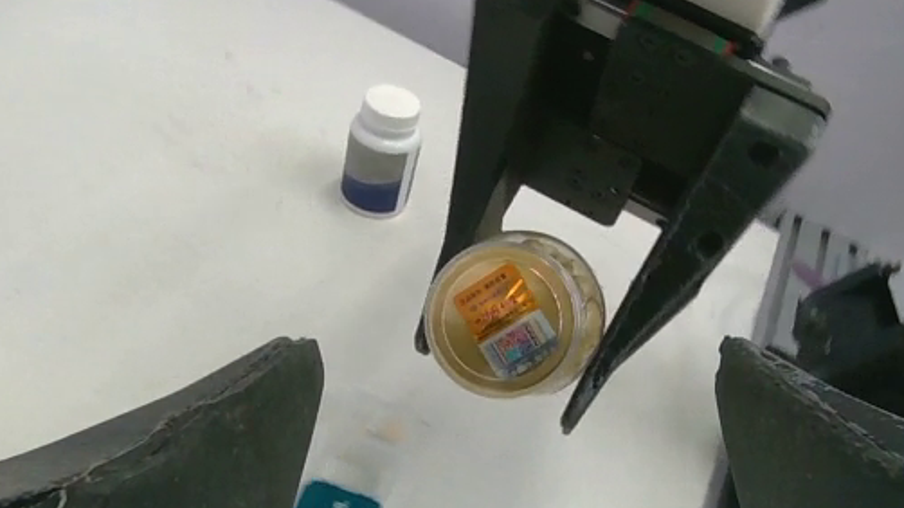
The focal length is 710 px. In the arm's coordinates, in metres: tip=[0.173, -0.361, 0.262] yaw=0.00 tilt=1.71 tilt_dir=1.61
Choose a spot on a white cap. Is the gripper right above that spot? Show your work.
White cap: at (391, 108)
Where the gripper would land: below the image
Error right in the image ≈ -0.043 m
Error up in the image ≈ 0.320 m
Image right, in the arm's axes = (cos(yaw), sin(yaw)) = (cos(0.00), sin(0.00)) = (1.000, 0.000)
Image up, in the arm's axes = (-sin(yaw), cos(yaw)) = (0.000, 1.000)
Move = error right · image right + error up · image up = -0.043 · (1.000, 0.000) + 0.320 · (0.000, 1.000) = (-0.043, 0.320) m
Goal = tip + move = (0.173, -0.361) + (-0.043, 0.320) = (0.130, -0.041) m
Distance to move = √((-0.043)² + 0.320²) = 0.323 m
Lined up (within 0.02 m)? 0.323 ≥ 0.02, so no
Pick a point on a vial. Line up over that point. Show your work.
Vial: at (382, 148)
Where the gripper would land: below the image
Error right in the image ≈ -0.042 m
Error up in the image ≈ 0.307 m
Image right, in the arm's axes = (cos(yaw), sin(yaw)) = (cos(0.00), sin(0.00)) = (1.000, 0.000)
Image up, in the arm's axes = (-sin(yaw), cos(yaw)) = (0.000, 1.000)
Move = error right · image right + error up · image up = -0.042 · (1.000, 0.000) + 0.307 · (0.000, 1.000) = (-0.042, 0.307) m
Goal = tip + move = (0.173, -0.361) + (-0.042, 0.307) = (0.131, -0.054) m
Distance to move = √((-0.042)² + 0.307²) = 0.310 m
Lined up already (within 0.02 m)? 0.310 ≥ 0.02, so no
